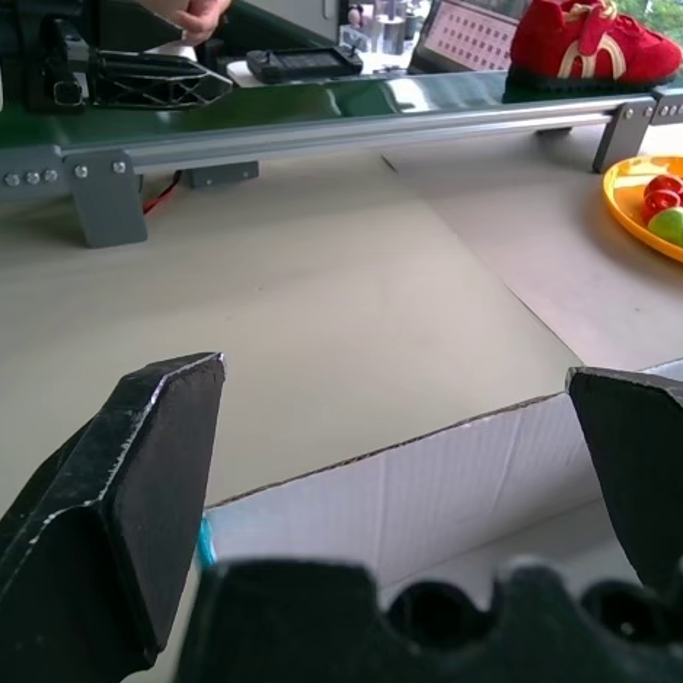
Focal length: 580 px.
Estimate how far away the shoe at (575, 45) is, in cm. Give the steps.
Actual size ≈ 13.4 cm
Endpoints: (513, 45), (676, 45)
Size in the image = 676 - 513 = 163 px
Depth = focal length * actual size / size in the image = 580 * 13.4 / 163 = 47.7 cm
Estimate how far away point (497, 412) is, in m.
0.168
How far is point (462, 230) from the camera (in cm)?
42.1
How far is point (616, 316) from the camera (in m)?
0.358
